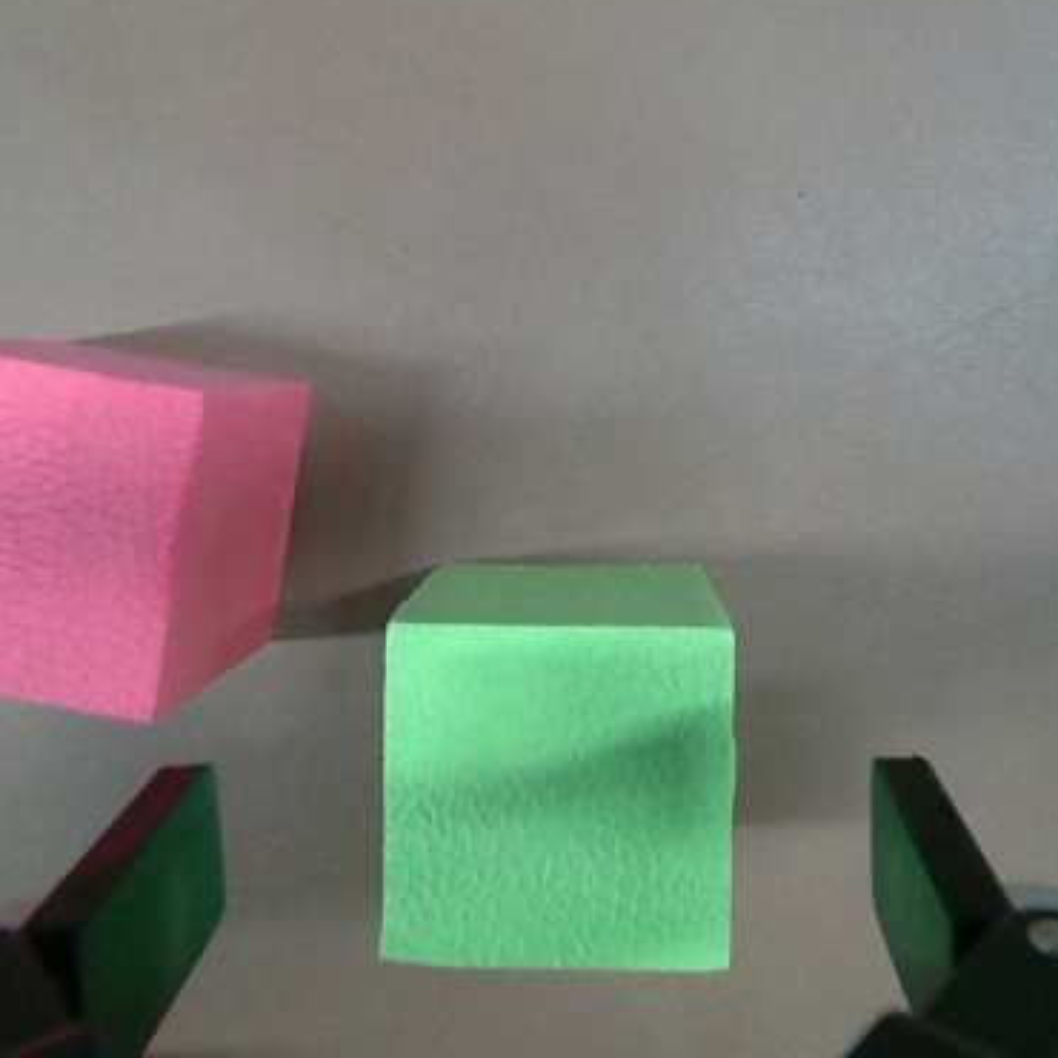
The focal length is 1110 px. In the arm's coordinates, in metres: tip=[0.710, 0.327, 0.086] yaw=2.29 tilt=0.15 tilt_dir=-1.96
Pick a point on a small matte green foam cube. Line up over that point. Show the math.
Small matte green foam cube: at (553, 767)
Spot straight below the gripper: (567, 725)
Error right in the image ≈ -0.002 m
Error up in the image ≈ -0.007 m
Image right, in the arm's axes = (cos(yaw), sin(yaw)) = (cos(2.29), sin(2.29)) = (-0.659, 0.752)
Image up, in the arm's axes = (-sin(yaw), cos(yaw)) = (-0.752, -0.659)
Move = error right × image right + error up × image up = -0.002 × (-0.659, 0.752) + (-0.007) × (-0.752, -0.659) = (0.007, 0.003) m
New position = tip + move = (0.710, 0.327) + (0.007, 0.003) = (0.717, 0.330) m
Length of the move = √(0.007² + 0.003²) = 0.008 m
Lined up before the move (within 0.02 m)? 0.008 < 0.02, so yes
